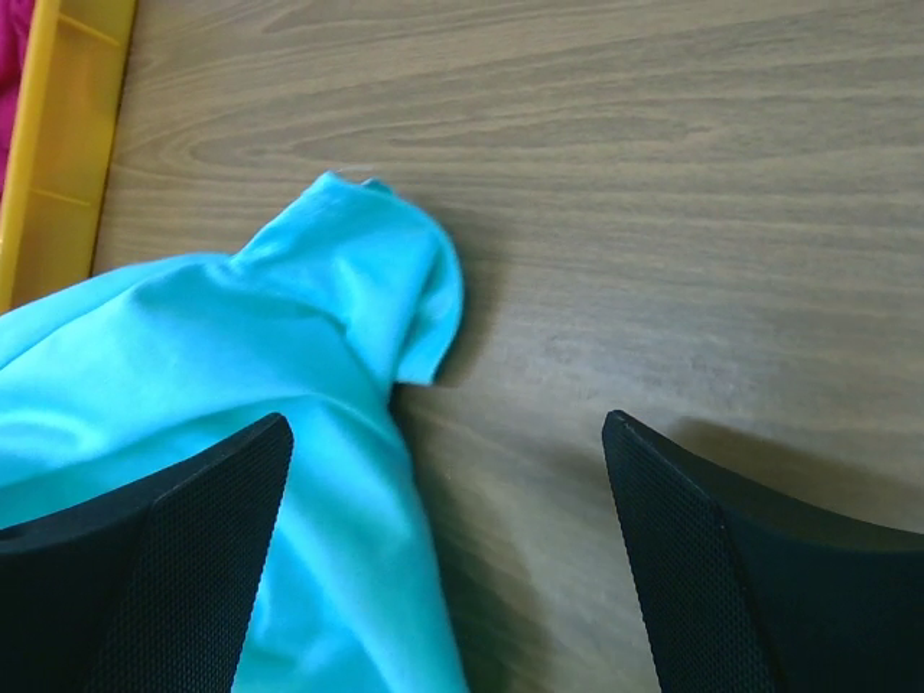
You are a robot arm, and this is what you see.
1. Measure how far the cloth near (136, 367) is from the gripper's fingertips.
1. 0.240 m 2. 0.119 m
2
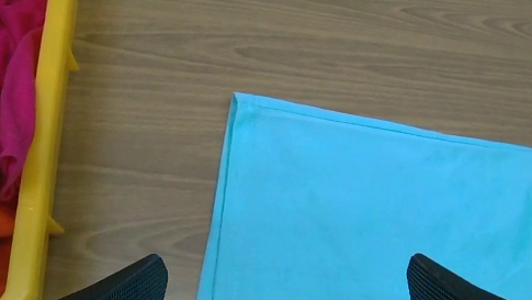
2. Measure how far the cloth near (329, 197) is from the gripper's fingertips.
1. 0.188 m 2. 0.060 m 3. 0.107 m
1
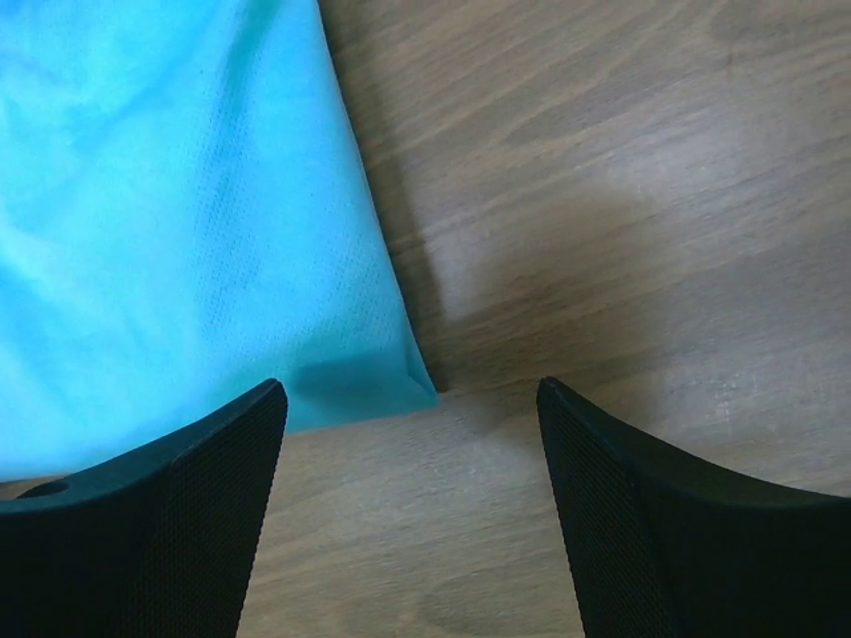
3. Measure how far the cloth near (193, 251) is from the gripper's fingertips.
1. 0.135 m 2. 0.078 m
2
